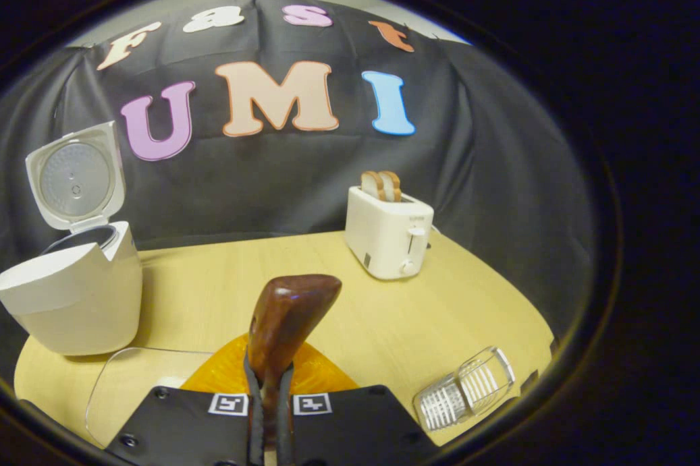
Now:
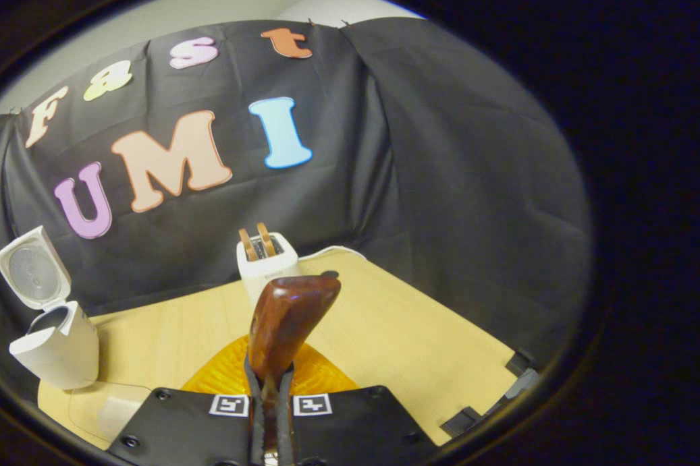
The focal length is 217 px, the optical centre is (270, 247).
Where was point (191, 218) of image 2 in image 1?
[284, 158]
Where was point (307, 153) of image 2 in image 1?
[411, 128]
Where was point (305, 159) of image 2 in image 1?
[408, 132]
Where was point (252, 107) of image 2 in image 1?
[365, 74]
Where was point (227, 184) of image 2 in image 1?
[332, 133]
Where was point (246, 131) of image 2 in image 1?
[357, 92]
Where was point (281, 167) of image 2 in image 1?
[387, 133]
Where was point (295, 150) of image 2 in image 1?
[401, 122]
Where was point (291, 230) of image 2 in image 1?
hidden
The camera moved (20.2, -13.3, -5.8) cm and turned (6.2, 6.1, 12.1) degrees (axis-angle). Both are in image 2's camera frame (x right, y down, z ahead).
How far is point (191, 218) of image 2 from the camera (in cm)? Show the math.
Match in image 1: (284, 158)
Lens distortion: too large to triangulate
Depth ≈ 72.2 cm
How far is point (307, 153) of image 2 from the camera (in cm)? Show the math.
Match in image 1: (411, 128)
Lens distortion: too large to triangulate
Depth ≈ 70.8 cm
